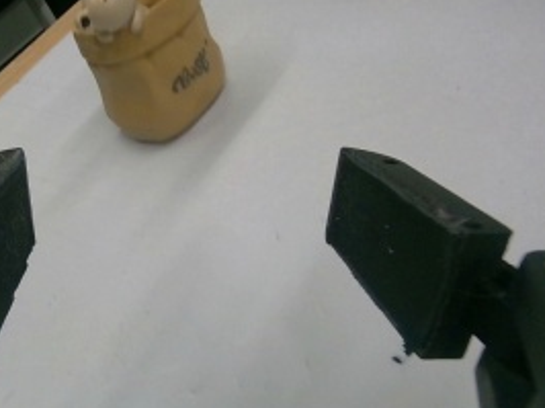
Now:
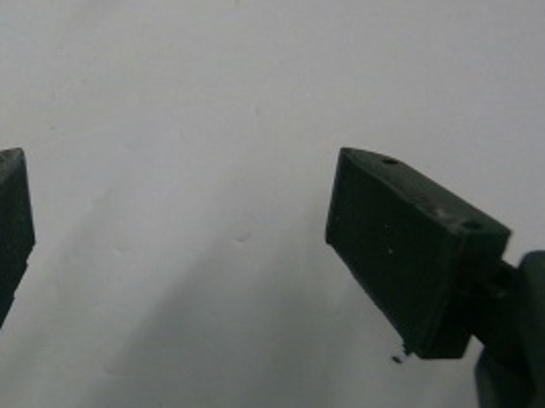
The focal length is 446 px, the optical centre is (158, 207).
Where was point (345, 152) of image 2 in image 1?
on the gripper
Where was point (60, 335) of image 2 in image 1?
out of view
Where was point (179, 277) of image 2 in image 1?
out of view
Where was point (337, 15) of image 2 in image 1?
hidden
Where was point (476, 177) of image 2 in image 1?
out of view
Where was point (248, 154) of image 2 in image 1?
out of view
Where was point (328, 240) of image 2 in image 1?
on the gripper
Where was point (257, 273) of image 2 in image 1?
out of view
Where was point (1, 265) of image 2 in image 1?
on the gripper
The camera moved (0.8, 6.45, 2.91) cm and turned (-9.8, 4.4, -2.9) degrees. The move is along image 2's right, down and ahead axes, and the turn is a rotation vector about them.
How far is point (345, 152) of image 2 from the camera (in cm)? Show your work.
In image 1: it moves with the camera, so can't triangulate
Estimated depth ≈ 10.0 cm
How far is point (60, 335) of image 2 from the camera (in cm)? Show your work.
In image 1: out of view, so can't triangulate
Estimated depth ≈ 12.8 cm
